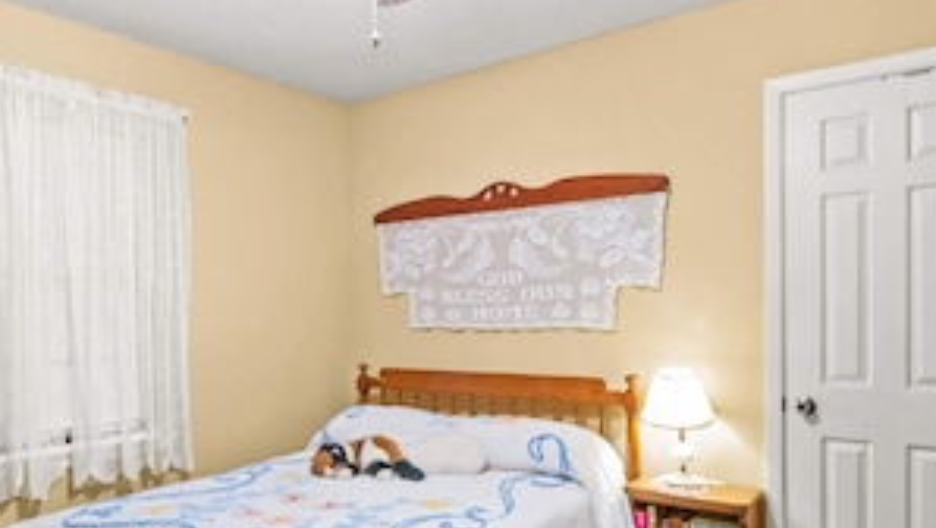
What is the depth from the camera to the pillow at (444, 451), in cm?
331.8
